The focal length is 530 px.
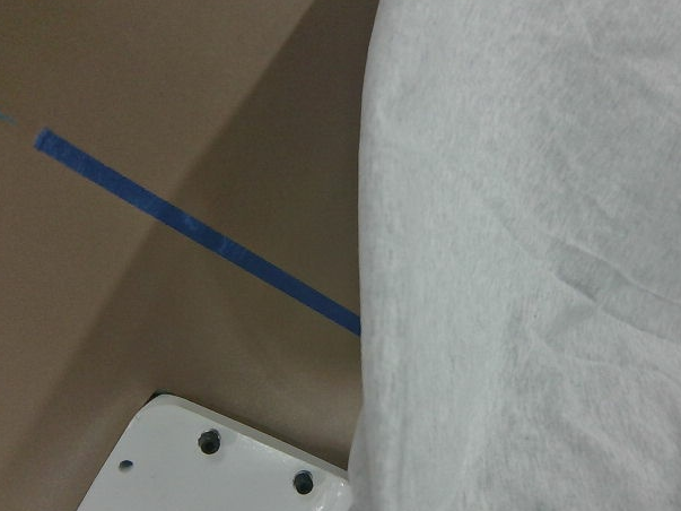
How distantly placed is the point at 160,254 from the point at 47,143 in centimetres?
7.2

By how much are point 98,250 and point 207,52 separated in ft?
0.36

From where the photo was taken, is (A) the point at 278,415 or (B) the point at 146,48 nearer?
(B) the point at 146,48

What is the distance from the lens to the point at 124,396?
0.28 metres

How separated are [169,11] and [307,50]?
0.07 metres

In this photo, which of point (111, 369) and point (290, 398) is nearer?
point (111, 369)

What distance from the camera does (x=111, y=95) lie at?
0.829 ft

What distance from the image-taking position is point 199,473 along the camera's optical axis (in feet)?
0.91

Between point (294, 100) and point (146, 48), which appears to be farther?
point (294, 100)

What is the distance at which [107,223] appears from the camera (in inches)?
10.28

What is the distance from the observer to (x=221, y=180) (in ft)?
0.90

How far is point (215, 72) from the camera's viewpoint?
263mm

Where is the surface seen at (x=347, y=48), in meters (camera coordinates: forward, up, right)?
(0.278, 0.109, 0.004)

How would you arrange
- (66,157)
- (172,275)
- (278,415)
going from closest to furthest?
(66,157), (172,275), (278,415)

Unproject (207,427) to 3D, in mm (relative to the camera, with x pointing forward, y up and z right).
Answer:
(279, -92, -71)

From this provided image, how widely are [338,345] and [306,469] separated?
0.234 feet

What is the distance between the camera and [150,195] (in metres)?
0.26

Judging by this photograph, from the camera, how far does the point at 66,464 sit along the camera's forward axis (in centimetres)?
27.6

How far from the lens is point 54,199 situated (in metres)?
0.25

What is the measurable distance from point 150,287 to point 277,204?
7.8cm

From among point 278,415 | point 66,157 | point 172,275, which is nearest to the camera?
point 66,157

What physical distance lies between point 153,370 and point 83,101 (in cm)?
13.9

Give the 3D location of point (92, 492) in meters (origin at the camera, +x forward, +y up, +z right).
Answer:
(0.270, -0.122, -0.128)
